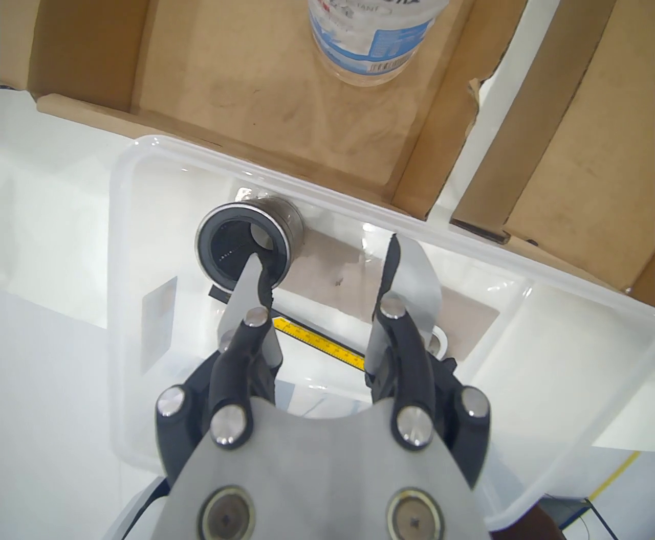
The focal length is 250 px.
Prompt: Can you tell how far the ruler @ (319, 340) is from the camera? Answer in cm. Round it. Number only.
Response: 22

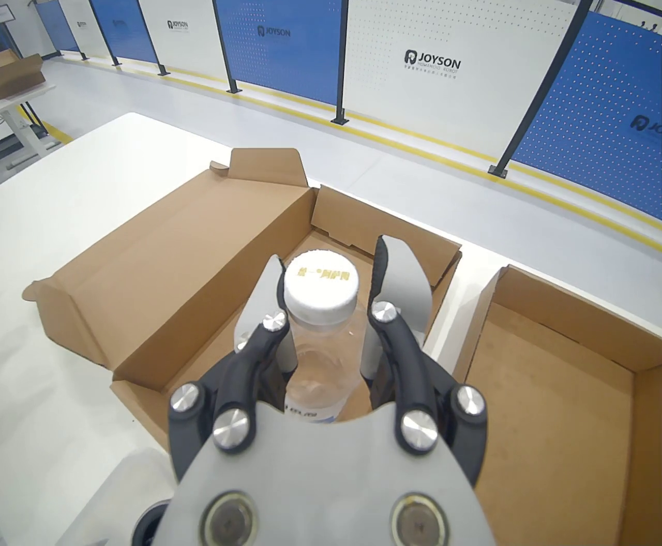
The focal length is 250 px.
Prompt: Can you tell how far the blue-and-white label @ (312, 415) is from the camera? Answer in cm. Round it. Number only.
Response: 14

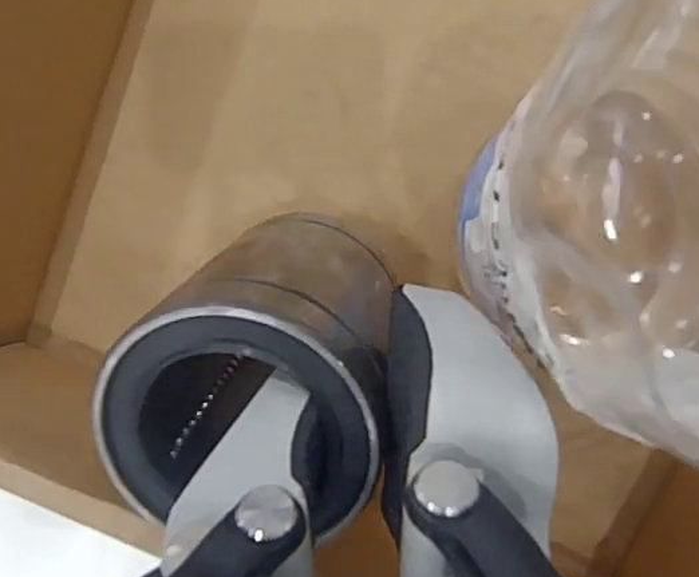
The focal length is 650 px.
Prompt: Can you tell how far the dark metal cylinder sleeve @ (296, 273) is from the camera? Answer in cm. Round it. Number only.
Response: 13

